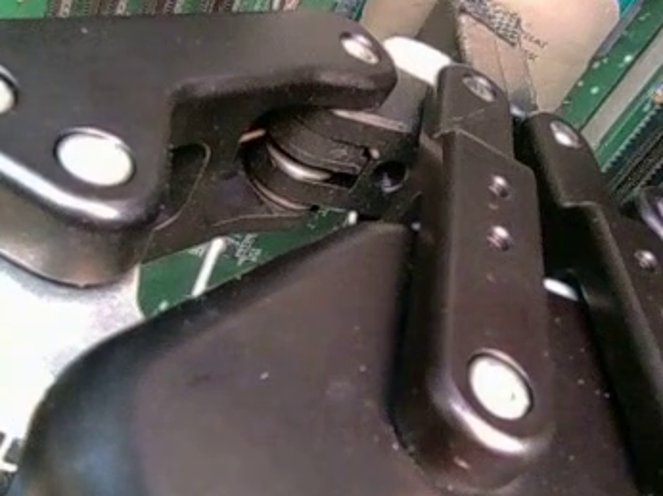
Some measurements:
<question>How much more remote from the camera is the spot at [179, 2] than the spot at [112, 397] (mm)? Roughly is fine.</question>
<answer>101 millimeters.</answer>
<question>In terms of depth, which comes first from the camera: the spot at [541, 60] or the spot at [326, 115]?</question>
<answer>The spot at [326, 115].</answer>
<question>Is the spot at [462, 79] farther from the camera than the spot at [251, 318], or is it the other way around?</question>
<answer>The spot at [462, 79].</answer>
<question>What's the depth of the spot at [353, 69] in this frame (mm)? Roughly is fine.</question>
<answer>98 millimeters.</answer>
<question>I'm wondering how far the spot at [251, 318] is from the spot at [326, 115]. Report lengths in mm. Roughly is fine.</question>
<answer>44 millimeters.</answer>
